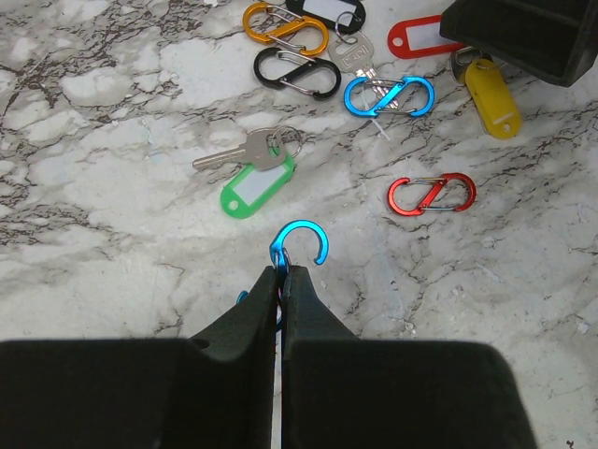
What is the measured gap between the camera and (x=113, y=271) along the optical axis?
205 millimetres

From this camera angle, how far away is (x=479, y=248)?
0.692ft

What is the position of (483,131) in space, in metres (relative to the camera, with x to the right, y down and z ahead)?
(0.107, -0.058, 0.214)

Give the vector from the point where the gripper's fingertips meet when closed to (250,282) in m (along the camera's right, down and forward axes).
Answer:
(-0.022, 0.012, 0.058)

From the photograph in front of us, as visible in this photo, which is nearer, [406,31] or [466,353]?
[466,353]

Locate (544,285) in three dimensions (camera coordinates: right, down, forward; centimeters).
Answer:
(14.0, 3.3, 21.1)

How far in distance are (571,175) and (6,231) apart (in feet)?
1.078

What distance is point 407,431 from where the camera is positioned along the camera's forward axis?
0.028 m

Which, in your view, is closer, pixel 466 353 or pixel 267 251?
pixel 466 353

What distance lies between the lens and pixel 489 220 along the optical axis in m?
0.212

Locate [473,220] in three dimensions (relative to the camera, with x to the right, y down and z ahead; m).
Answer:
(0.099, -0.005, 0.212)

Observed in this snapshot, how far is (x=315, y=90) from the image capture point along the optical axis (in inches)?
8.26

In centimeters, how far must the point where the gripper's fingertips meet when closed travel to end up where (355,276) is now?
7.0

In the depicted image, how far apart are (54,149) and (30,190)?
27 millimetres

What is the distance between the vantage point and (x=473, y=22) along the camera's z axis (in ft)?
0.599

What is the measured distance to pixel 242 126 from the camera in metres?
0.211

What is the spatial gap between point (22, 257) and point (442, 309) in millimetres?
239

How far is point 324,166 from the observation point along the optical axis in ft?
0.693

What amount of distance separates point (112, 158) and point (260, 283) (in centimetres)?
14.3

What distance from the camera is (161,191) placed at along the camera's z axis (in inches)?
8.19

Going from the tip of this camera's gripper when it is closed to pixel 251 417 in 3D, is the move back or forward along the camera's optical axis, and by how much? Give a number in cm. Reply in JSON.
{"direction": "back", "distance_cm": 9.0}

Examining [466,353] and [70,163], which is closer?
[466,353]

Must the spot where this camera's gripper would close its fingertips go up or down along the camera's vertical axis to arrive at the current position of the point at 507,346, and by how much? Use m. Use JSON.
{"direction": "down", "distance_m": 0.049}

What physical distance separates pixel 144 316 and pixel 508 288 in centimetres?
20.8

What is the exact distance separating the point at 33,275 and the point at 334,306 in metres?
0.170
